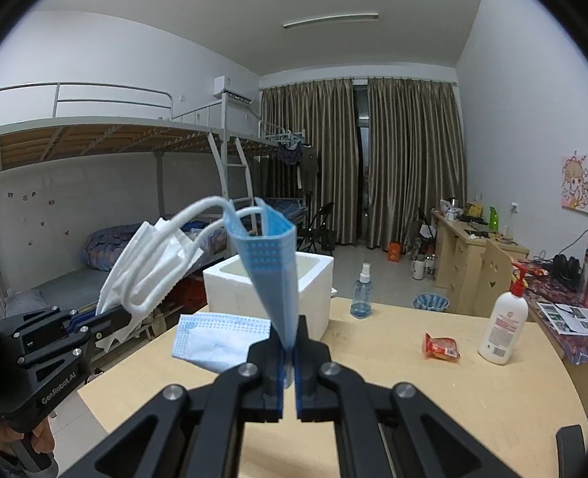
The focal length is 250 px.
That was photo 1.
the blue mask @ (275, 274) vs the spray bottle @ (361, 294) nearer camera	the blue mask
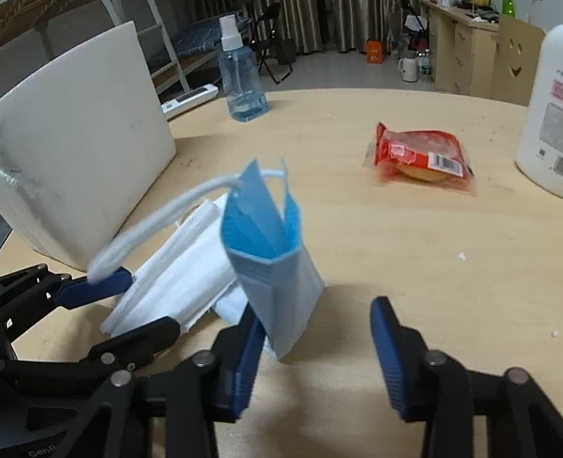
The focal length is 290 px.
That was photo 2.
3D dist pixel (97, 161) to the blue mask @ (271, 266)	0.20 m
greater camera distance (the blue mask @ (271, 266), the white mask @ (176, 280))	the white mask
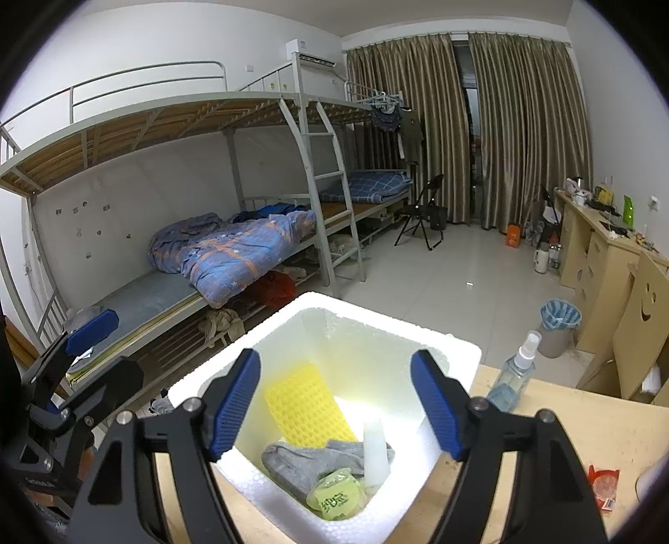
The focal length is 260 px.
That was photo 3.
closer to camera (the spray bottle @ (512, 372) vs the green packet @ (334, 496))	the green packet
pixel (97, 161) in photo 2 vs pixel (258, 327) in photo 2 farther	pixel (97, 161) in photo 2
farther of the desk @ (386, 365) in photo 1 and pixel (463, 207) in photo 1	pixel (463, 207) in photo 1
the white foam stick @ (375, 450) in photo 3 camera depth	0.21 m
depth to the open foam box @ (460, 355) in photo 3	0.16 m
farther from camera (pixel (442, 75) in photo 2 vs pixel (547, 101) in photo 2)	pixel (442, 75) in photo 2
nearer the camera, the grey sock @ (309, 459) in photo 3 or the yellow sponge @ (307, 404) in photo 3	the grey sock
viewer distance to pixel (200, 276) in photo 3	1.14 m
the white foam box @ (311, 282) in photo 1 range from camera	0.36 m
